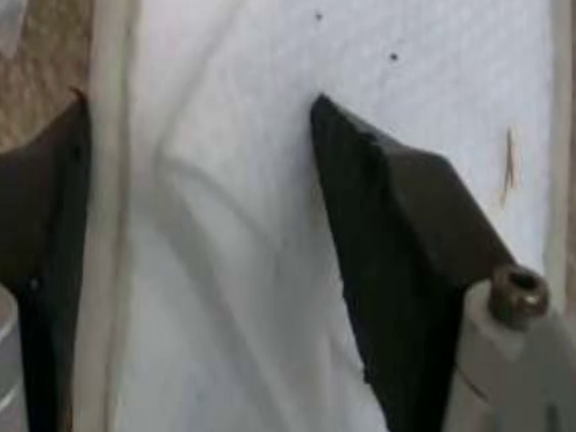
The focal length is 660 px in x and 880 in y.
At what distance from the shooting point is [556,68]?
0.168m

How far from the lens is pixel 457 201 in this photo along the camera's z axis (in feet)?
0.344

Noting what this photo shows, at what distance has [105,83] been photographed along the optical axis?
0.141m

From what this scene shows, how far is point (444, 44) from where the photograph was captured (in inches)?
6.26

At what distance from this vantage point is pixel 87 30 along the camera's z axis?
15.0 cm

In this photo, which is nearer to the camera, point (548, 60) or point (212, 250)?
point (212, 250)

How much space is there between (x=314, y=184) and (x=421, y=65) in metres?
0.033

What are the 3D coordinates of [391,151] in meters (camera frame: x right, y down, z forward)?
(0.016, -0.008, 0.113)

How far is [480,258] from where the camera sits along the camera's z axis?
0.314 ft

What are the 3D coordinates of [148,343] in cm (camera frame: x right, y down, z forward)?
(-2.9, 2.0, 13.5)

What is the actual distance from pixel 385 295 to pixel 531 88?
74 mm

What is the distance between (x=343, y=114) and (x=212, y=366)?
0.153 feet

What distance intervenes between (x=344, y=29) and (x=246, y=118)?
29 mm

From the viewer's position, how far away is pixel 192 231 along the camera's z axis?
0.456 ft

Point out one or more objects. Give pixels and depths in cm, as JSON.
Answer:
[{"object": "white slipper", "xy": [338, 8], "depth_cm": 15.5}]

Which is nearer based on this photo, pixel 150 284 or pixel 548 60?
pixel 150 284

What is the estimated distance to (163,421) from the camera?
13.4 centimetres
